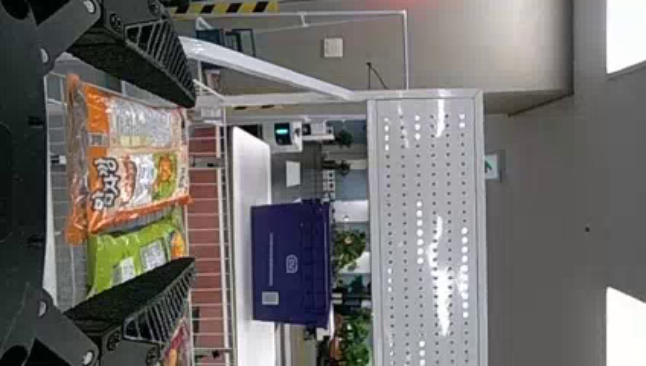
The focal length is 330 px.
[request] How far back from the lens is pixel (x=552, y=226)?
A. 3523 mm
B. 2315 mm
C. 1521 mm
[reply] B
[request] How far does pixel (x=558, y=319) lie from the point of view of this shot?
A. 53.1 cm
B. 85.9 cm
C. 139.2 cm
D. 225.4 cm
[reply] D
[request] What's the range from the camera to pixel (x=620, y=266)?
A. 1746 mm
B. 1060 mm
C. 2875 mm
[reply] A
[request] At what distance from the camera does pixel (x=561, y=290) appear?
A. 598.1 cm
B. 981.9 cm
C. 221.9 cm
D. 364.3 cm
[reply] C
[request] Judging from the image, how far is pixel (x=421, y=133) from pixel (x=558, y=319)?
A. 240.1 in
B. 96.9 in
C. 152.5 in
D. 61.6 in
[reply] B
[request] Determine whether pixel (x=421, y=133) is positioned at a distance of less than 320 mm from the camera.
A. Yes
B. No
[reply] B
